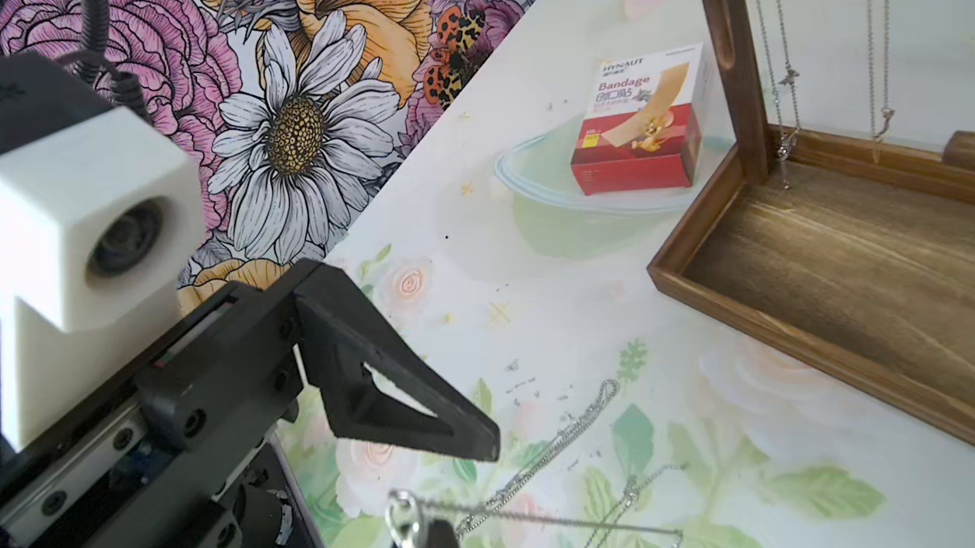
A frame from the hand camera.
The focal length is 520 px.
[request] If I poke the jewelry display stand at 973,280 on its left side, will it slide toward the centre of the photo?
[reply] no
[request] Once the photo is flipped top to bottom, which side of the frame holds the jewelry display stand at 973,280, right or left?
[reply] right
